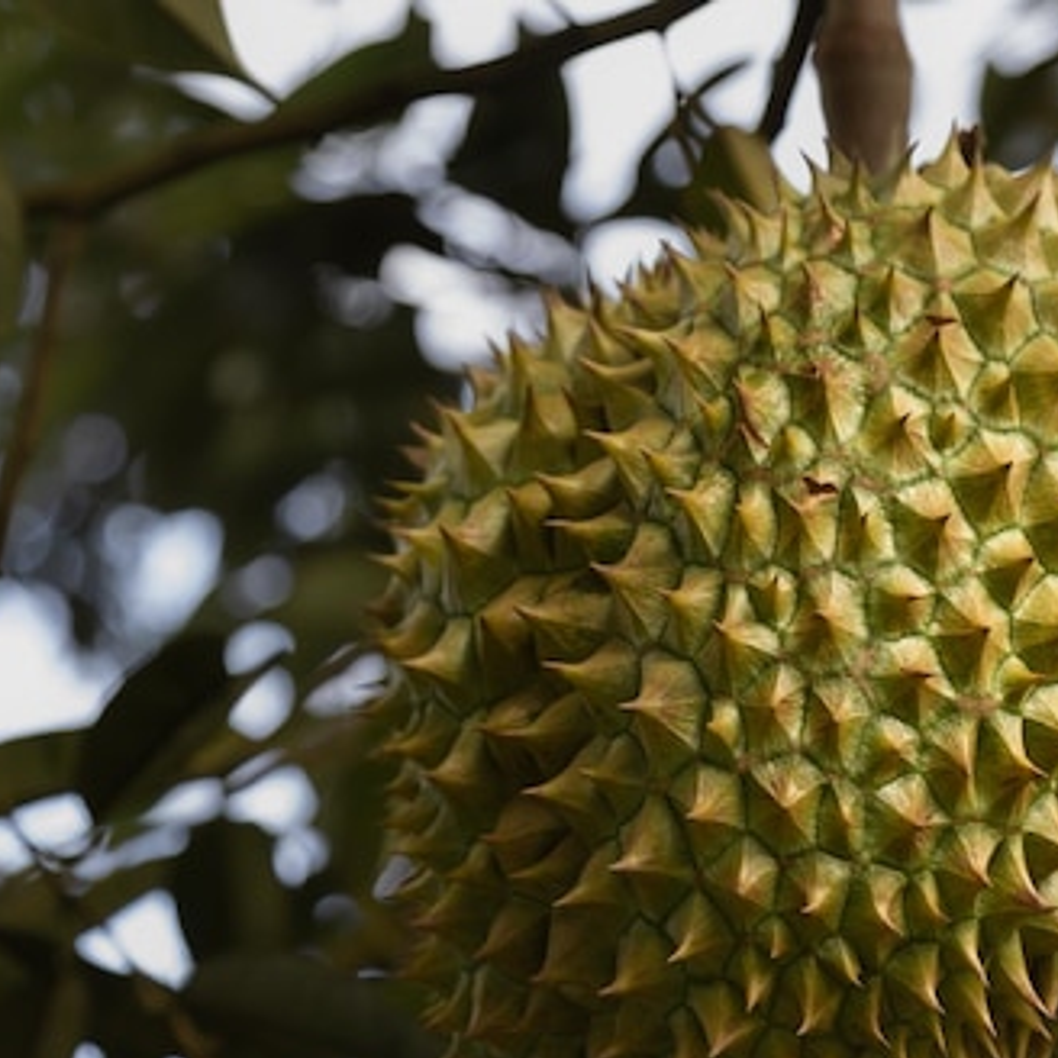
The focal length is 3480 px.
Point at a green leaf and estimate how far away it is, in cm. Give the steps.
Pixel: (153, 727)
Edges: (91, 814), (224, 637)
Apparent size = √((224 − 91)² + (814 − 637)²) = 221 px
Real size ≈ 5.0 cm
Depth = focal length × real size / apparent size = 3480 × 5.0 / 221 = 78.7 cm
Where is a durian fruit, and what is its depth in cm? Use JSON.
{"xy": [888, 672], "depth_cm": 66.8}
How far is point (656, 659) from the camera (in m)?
0.681
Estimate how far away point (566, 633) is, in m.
0.693
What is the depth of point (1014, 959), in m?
0.682
